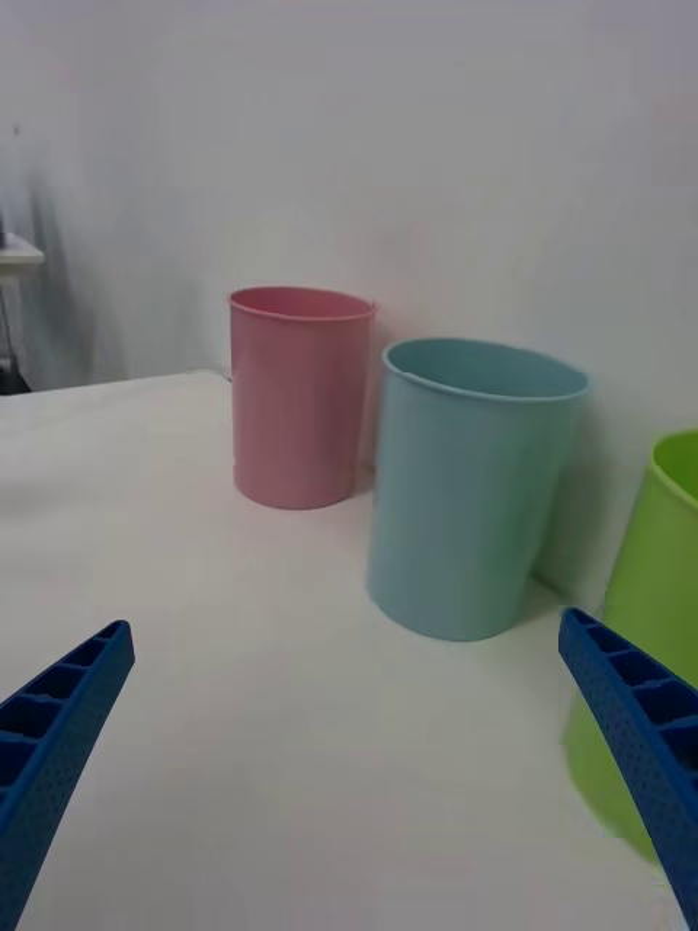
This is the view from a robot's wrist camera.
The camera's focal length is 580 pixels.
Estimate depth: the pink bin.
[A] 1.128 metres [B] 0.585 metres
B
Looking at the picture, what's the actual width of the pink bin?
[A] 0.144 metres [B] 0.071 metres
A
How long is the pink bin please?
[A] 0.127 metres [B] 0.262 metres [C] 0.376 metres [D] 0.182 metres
B
